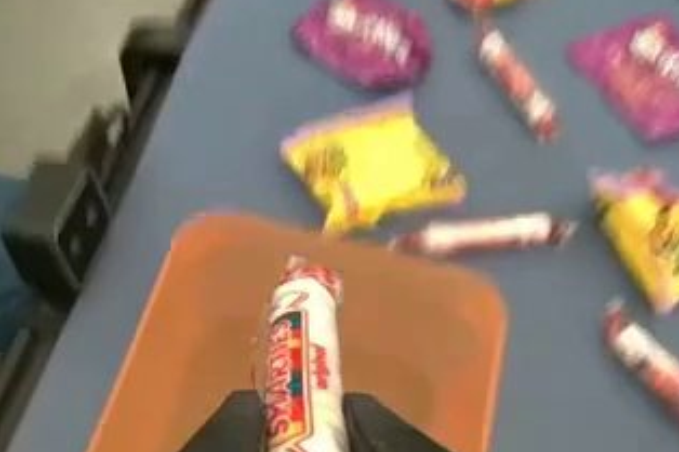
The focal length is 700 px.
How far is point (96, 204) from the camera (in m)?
0.32
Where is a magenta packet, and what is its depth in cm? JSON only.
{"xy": [669, 89], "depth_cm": 39.2}
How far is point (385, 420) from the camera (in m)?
0.10
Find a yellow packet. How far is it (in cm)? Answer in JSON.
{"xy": [366, 161], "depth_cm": 34.6}
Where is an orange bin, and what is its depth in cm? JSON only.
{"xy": [420, 306], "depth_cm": 27.8}
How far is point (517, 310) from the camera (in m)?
0.33
